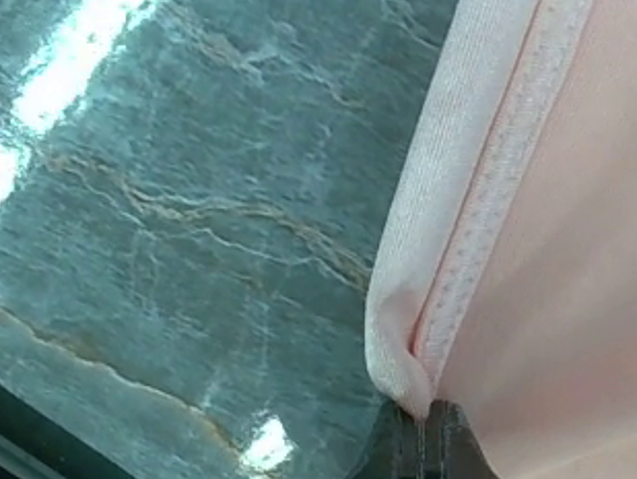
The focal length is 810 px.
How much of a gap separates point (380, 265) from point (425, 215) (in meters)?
0.01

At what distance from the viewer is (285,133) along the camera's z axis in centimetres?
14.0

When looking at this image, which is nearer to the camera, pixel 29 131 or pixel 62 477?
pixel 29 131

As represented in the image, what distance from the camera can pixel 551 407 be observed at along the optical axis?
0.14m

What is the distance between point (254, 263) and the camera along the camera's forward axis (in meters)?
0.15

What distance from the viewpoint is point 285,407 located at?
0.15 metres

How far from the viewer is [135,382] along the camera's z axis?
0.15 meters

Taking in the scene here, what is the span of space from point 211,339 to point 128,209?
0.03m

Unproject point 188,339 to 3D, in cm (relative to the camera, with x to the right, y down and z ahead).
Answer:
(-2.3, 1.8, 15.1)

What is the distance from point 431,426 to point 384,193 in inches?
1.61

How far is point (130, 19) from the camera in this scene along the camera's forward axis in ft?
0.45

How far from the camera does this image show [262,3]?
0.442 ft

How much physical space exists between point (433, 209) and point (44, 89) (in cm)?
6.7

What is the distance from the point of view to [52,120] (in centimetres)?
14.2

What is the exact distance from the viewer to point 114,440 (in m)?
0.16

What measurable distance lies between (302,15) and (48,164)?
1.95 inches

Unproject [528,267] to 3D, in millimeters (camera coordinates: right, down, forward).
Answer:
(37, 5, 139)

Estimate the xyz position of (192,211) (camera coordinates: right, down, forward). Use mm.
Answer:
(-21, -5, 144)

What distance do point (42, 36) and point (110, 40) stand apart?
0.01 meters

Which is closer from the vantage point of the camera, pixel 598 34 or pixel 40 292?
pixel 598 34
